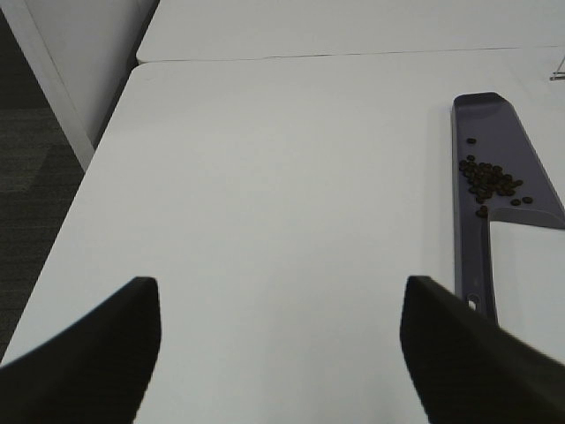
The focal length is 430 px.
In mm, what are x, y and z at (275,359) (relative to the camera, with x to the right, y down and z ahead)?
(-4, 143, 376)

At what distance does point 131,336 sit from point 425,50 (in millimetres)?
673

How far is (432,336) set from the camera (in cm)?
10.1

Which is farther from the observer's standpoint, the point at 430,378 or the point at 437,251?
the point at 437,251

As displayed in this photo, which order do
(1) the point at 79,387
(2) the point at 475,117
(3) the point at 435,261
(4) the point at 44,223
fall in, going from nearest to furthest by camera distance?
(1) the point at 79,387, (3) the point at 435,261, (2) the point at 475,117, (4) the point at 44,223

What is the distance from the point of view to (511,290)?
0.410 meters

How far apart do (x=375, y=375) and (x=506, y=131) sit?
1.175 feet

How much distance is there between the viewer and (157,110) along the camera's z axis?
0.602 meters

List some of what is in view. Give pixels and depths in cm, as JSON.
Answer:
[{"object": "beans", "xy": [487, 181], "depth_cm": 49.5}]

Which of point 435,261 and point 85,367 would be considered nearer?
point 85,367

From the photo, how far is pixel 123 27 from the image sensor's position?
0.710m

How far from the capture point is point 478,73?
0.628 m

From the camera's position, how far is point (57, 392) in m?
0.068

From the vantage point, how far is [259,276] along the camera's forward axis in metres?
0.429

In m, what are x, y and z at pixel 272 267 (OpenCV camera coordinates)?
(-0.009, 0.074, 0.435)

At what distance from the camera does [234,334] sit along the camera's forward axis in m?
0.392

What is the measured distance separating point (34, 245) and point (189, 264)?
976mm

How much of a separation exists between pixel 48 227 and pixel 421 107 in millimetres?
1100
